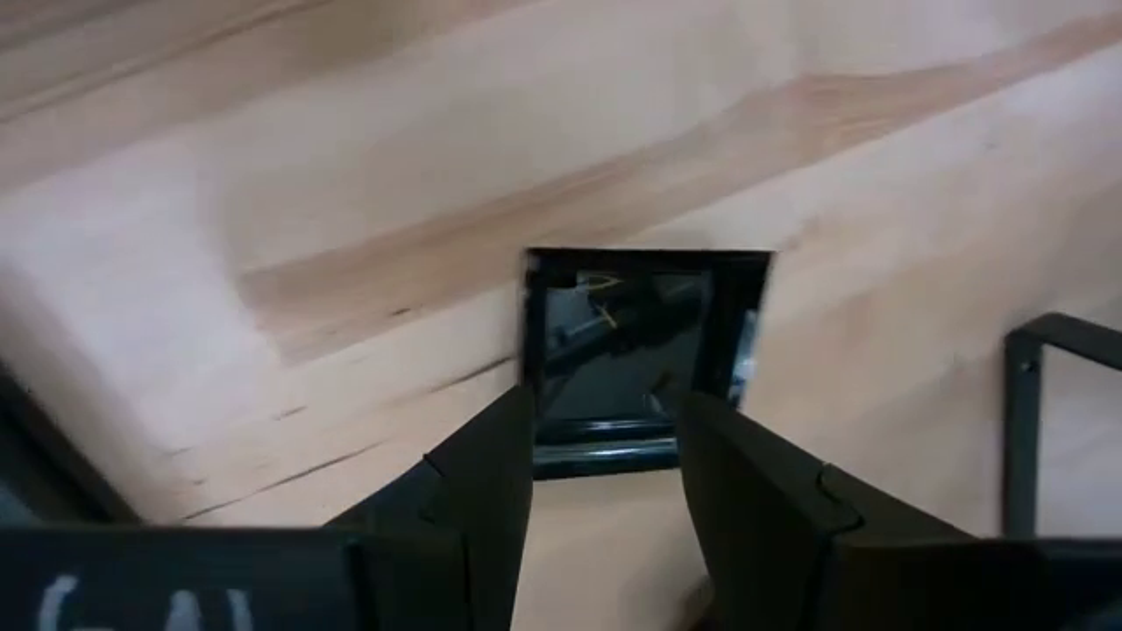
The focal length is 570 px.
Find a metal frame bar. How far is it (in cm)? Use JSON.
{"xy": [1022, 432], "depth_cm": 21.3}
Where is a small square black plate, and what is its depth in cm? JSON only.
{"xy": [623, 342], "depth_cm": 15.5}
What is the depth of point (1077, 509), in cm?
24.6
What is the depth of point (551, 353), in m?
0.152
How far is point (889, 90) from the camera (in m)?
0.154
